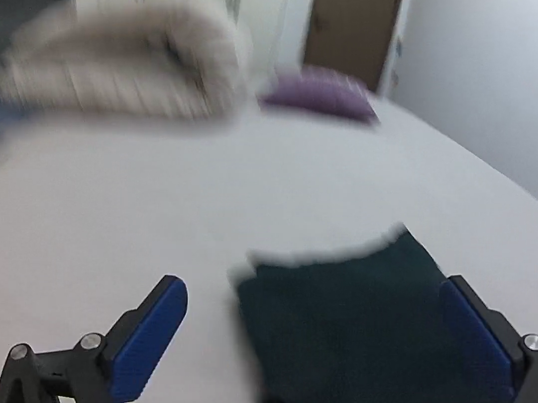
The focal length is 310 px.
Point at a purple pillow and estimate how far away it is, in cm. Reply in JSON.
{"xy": [321, 92], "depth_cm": 102.1}
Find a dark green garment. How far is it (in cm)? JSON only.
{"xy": [361, 346], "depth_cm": 23.9}
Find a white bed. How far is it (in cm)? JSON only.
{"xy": [122, 201], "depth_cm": 40.4}
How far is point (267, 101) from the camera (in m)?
1.025
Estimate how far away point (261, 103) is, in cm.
105.2
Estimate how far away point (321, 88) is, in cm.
102.4
